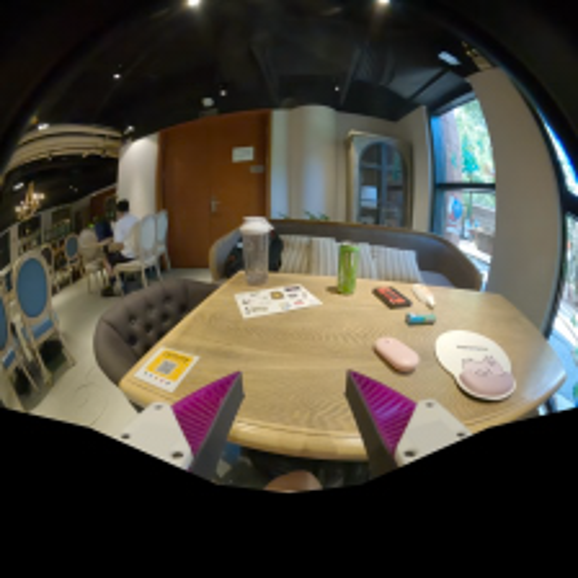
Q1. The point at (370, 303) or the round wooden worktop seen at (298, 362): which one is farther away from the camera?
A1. The point at (370, 303).

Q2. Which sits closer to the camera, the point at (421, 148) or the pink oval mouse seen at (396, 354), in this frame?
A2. The pink oval mouse seen at (396, 354).

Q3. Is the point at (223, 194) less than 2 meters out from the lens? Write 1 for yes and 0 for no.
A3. 0

